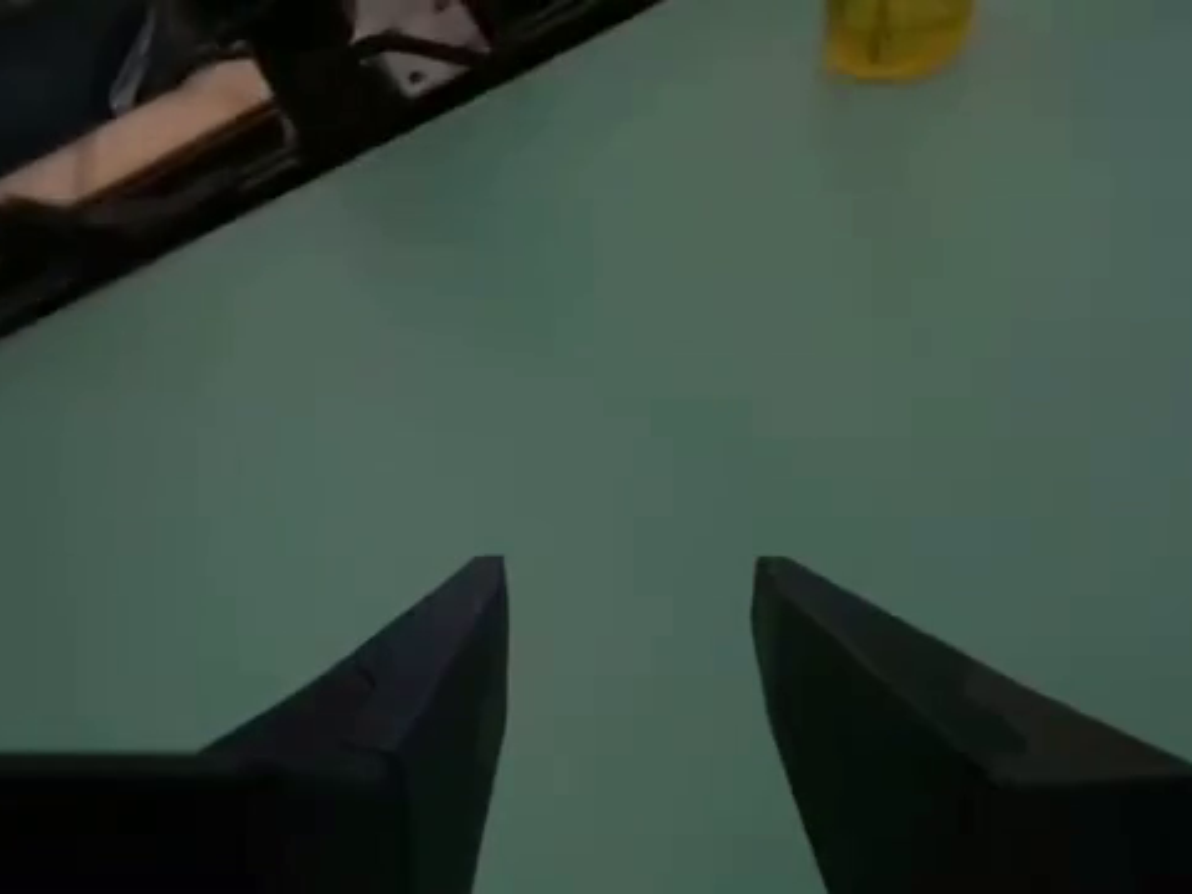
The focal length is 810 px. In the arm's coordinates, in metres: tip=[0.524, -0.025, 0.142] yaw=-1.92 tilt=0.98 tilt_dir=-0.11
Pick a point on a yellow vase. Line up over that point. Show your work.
Yellow vase: at (892, 38)
Where the gripper would land: (768, 787)
Gap right in the image ≈ 0.093 m
Gap up in the image ≈ 0.288 m
Image right, in the arm's axes = (cos(yaw), sin(yaw)) = (cos(-1.92), sin(-1.92)) = (-0.342, -0.940)
Image up, in the arm's axes = (-sin(yaw), cos(yaw)) = (0.940, -0.342)
Move = gap right · image right + gap up · image up = 0.093 · (-0.342, -0.940) + 0.288 · (0.940, -0.342) = (0.239, -0.186) m
Goal = tip + move = (0.524, -0.025) + (0.239, -0.186) = (0.763, -0.211) m
Length of the move = √(0.239² + (-0.186)²) = 0.303 m
Lined up to begin with (within 0.02 m)? 0.303 ≥ 0.02, so no
